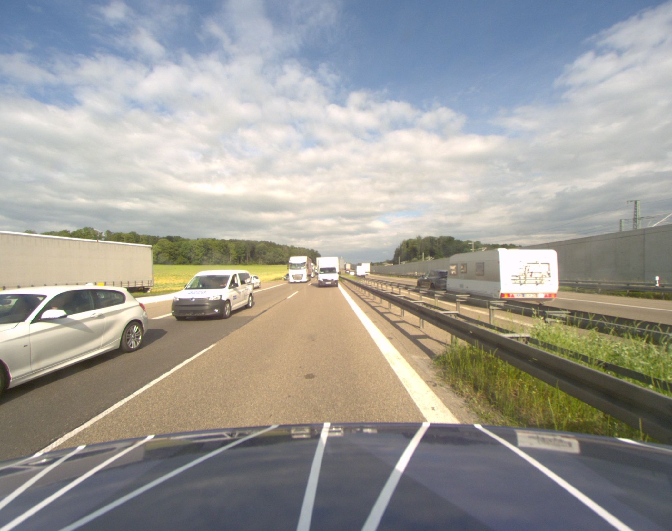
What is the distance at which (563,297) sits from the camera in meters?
8.36

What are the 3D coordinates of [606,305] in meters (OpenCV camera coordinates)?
(7.54, 1.14, 8.42)

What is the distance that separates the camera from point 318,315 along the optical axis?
11.2 metres

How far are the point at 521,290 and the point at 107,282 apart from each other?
23060 millimetres

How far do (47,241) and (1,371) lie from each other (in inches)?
682

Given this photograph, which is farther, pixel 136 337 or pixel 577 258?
pixel 577 258

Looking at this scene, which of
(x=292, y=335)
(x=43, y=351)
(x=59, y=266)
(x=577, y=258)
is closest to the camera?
(x=43, y=351)

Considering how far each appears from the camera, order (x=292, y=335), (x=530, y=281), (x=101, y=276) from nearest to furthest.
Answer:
(x=292, y=335) < (x=530, y=281) < (x=101, y=276)

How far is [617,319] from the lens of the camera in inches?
403

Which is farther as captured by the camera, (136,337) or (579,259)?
(579,259)

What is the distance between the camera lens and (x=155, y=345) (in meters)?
7.03

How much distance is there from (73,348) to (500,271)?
41.0 ft

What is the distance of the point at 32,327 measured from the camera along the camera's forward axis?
3.96 m

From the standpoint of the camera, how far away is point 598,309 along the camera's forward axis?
8.57 m

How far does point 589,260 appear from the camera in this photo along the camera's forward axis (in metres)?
8.49

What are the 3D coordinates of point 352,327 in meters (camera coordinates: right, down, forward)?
(0.48, 1.84, 8.65)

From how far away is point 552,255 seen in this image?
8692 mm

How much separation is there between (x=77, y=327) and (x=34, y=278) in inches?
623

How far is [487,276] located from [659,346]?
28.1 feet

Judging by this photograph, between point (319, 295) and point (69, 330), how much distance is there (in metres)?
16.4

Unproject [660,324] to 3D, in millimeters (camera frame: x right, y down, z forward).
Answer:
(9872, 1816, 9189)

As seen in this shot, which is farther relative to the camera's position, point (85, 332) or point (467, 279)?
point (467, 279)

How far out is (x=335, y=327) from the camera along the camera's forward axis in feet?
28.6
